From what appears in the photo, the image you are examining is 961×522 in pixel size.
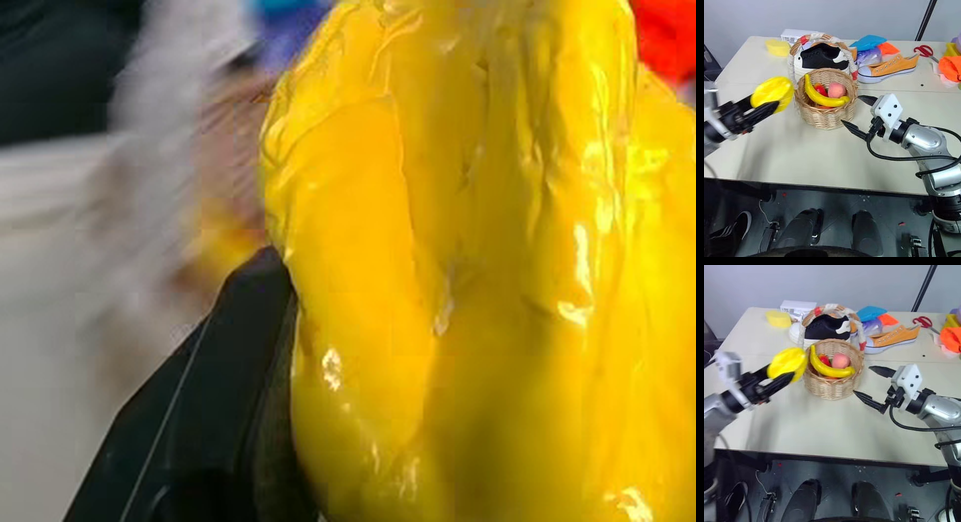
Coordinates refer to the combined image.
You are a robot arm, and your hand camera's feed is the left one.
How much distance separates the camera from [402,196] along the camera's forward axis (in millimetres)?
77

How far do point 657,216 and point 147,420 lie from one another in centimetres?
5.0

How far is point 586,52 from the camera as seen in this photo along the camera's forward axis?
64 millimetres

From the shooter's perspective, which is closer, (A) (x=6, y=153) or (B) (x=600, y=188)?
(B) (x=600, y=188)

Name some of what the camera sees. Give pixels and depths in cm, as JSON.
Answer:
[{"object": "starfruit", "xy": [515, 258], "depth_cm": 6.4}]

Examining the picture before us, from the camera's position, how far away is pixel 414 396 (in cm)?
6.8

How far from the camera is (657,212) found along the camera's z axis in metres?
0.074

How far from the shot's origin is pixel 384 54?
9.1cm

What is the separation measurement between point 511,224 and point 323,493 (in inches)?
1.11

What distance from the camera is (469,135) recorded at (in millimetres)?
77

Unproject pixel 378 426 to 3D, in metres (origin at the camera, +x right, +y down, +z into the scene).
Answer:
(0.003, 0.014, 0.067)

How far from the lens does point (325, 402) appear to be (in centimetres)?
6.9

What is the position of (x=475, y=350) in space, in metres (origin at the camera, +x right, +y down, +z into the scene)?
(0.011, 0.008, 0.066)

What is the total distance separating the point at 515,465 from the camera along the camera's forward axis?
61 mm

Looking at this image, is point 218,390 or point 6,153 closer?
point 218,390

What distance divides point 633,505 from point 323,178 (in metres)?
0.041
